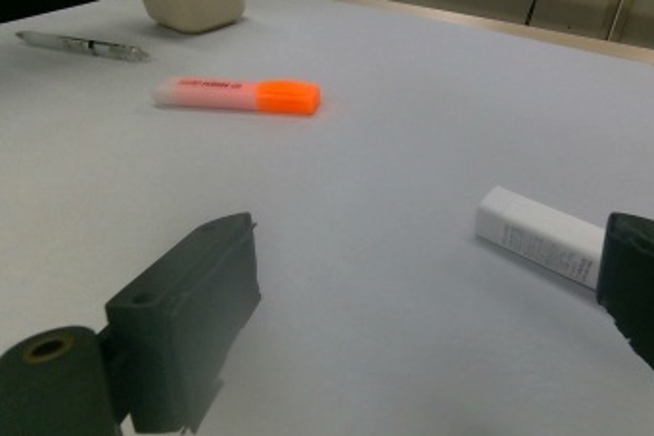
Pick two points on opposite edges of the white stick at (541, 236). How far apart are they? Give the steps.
Physical size ~ 2.4 cm
Opposite edges: (531, 259), (554, 209)
Size in the image = sqrt((554 - 531)**2 + (259 - 209)**2) = 55 px
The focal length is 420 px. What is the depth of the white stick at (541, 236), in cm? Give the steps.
Distance = focal length * physical size / size in the image = 420 * 2.4 / 55 = 18.3 cm
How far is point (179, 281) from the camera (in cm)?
6.5
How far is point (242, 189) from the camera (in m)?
0.228
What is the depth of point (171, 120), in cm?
28.5
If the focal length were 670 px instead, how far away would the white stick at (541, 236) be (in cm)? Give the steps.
Distance = focal length * physical size / size in the image = 670 * 2.4 / 55 = 29.2 cm
